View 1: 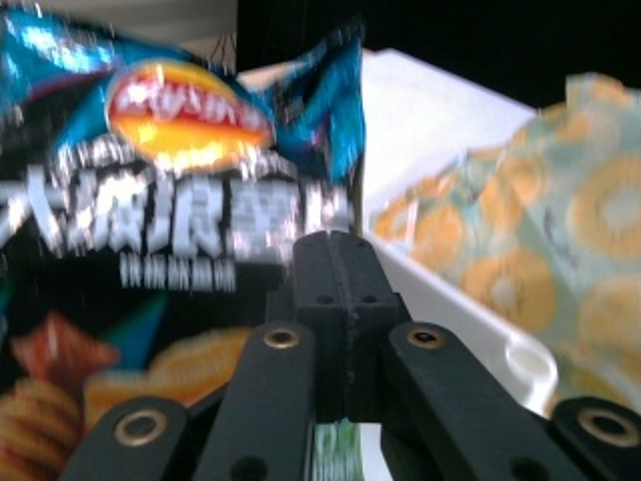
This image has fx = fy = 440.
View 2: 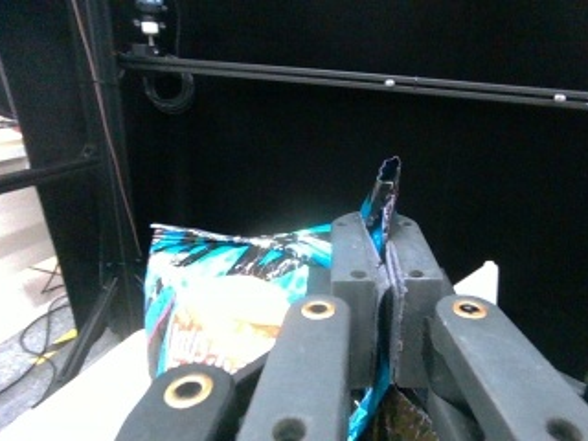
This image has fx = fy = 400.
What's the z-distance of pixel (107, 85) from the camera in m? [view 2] About 1.261 metres.
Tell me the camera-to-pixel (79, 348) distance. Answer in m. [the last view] About 1.394 metres.
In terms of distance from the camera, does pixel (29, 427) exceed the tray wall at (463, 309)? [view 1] No.
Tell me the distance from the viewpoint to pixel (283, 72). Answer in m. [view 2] About 1.164 metres.
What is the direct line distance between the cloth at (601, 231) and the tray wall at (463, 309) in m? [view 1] About 0.076 metres.
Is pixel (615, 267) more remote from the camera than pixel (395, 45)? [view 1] No.
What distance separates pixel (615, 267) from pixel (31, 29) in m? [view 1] About 0.242 metres.
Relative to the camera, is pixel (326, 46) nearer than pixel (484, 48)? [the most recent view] No.
